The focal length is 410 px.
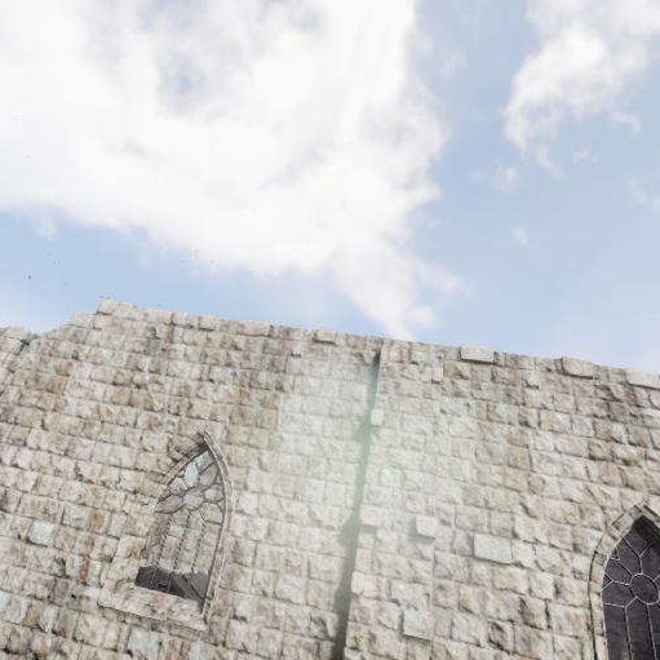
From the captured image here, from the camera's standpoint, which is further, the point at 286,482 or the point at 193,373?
the point at 193,373

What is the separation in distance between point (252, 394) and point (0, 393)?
580 cm

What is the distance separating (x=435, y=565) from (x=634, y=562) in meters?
12.9

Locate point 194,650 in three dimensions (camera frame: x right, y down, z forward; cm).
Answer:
(-230, 546, 680)

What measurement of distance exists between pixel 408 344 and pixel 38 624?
347 inches

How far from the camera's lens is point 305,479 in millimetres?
7936

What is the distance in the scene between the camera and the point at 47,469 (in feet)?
27.6

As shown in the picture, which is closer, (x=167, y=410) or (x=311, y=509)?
(x=311, y=509)

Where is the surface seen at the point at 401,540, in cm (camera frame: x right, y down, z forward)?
(122, 367, 705)

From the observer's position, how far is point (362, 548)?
7037 mm

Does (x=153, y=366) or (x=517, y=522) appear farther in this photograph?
(x=153, y=366)

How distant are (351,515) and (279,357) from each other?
363 cm

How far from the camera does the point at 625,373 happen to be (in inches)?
336

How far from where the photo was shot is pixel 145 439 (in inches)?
339

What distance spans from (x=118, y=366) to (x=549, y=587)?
31.4 feet

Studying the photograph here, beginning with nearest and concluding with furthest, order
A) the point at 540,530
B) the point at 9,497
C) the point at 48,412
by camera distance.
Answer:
the point at 540,530 → the point at 9,497 → the point at 48,412

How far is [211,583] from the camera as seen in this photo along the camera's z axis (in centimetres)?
728

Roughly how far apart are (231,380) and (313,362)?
1.84 meters

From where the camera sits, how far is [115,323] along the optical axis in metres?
10.0

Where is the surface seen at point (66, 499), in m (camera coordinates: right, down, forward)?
(-5.32, 3.44, 8.13)

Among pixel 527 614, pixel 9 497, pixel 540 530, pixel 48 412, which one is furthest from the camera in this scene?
pixel 48 412

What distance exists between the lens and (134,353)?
378 inches

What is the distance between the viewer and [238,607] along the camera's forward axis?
7039 millimetres
